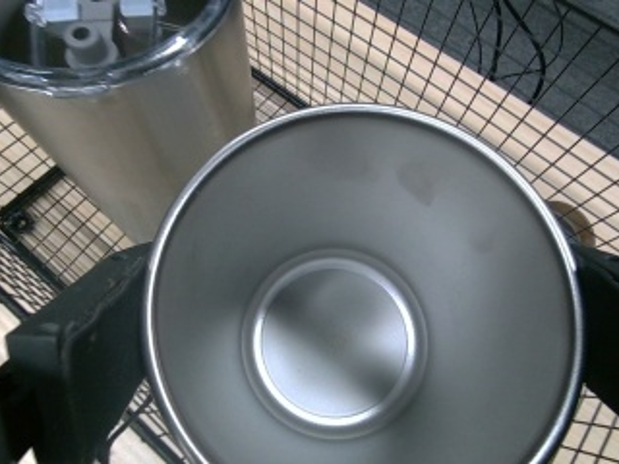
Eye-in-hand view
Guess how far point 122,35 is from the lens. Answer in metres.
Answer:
Approximately 0.131 m.
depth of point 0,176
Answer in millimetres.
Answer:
Its depth is about 292 mm.
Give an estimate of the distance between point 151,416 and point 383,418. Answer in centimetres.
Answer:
About 18.1 cm, straight-line.
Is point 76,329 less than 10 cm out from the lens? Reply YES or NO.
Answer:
YES
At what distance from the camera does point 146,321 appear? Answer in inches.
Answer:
Close to 3.1 in.
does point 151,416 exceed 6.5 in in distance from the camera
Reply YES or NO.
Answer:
YES
